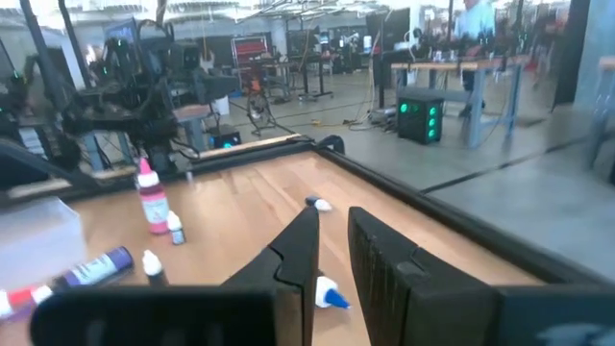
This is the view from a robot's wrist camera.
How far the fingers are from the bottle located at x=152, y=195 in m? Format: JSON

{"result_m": 0.436}

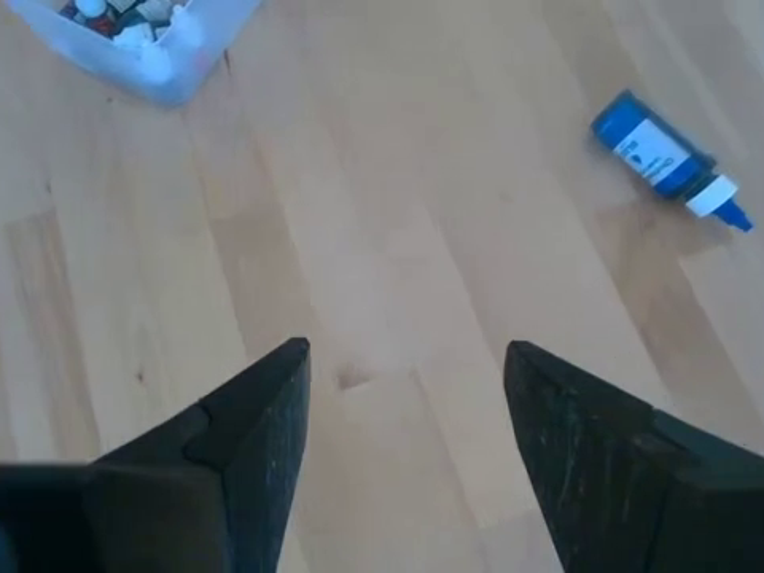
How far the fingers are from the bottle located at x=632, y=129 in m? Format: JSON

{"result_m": 0.303}

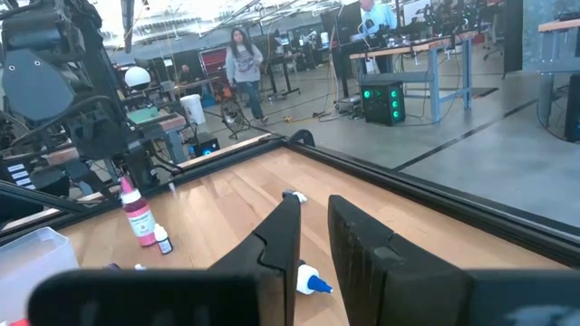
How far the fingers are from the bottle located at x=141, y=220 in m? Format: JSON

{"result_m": 0.444}

